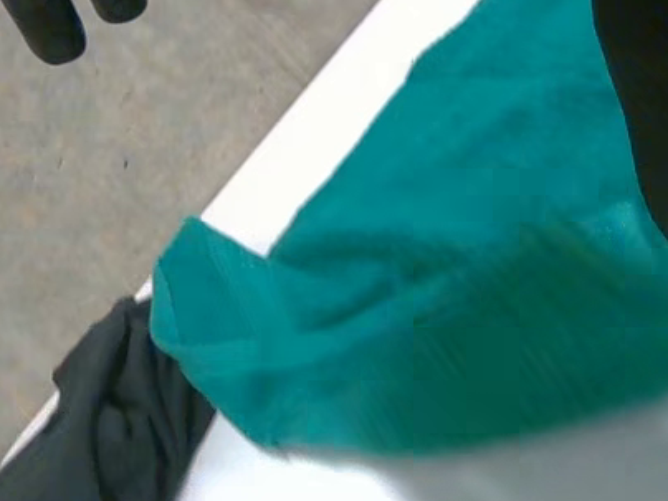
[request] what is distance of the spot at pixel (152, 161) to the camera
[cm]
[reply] Approximately 69.8 centimetres.
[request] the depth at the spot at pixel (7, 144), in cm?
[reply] 63.7 centimetres, roughly.
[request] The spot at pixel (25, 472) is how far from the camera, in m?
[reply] It's roughly 0.410 metres from the lens.
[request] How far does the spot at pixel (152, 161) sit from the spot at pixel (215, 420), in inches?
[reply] Around 14.9 inches, point to point.
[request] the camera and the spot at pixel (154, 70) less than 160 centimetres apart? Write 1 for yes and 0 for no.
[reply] 1
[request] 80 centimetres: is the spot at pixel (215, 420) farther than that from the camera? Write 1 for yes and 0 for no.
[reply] 0
